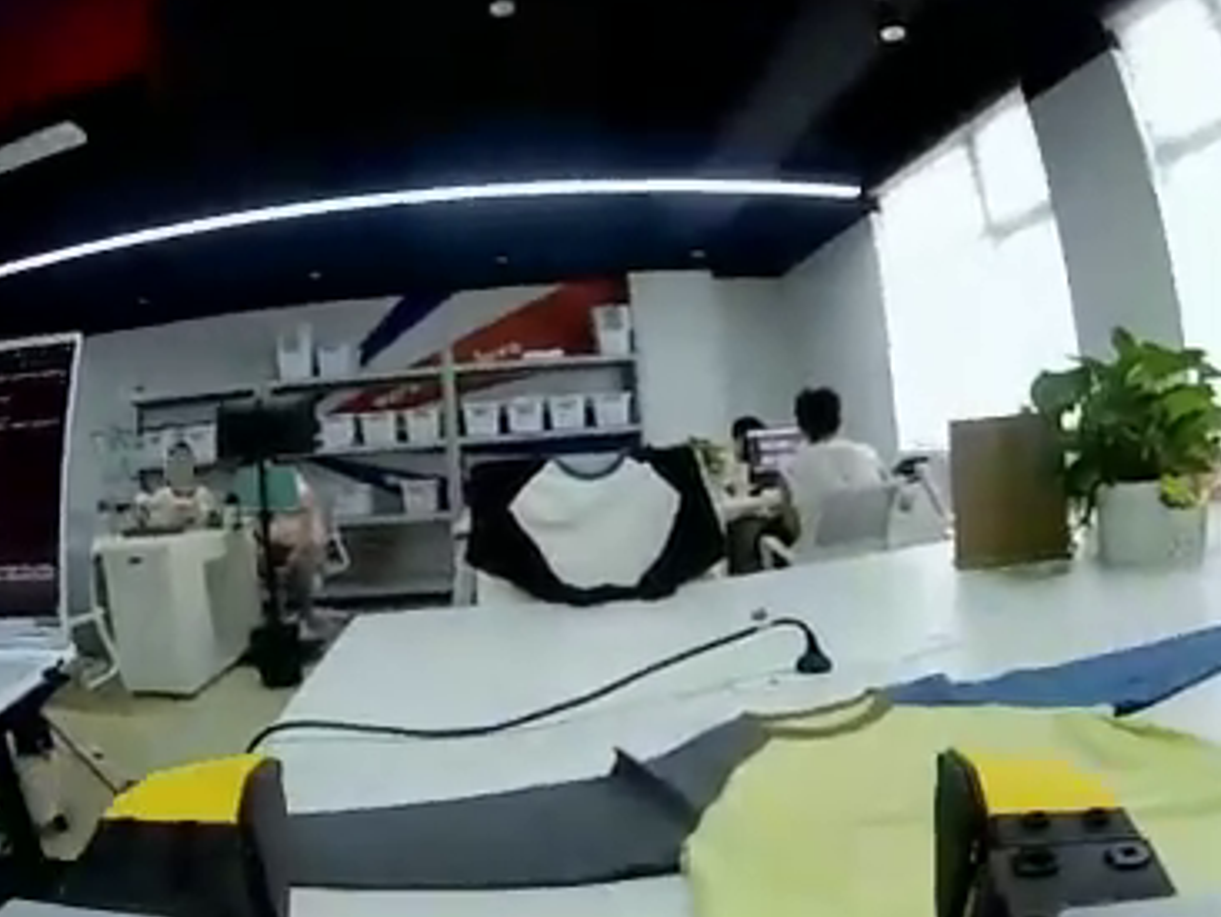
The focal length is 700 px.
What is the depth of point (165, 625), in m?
2.763
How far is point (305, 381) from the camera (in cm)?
509.5
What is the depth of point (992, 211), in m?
3.284
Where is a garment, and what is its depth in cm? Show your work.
Location: (612, 535)
Edges: (469, 538), (719, 518)
Apparent size = √((719 − 469)² + (538 − 518)²) = 251 px
True size ≈ 47.1 cm
Depth = focal length × true size / apparent size = 700 × 47.1 / 251 = 131.4 cm
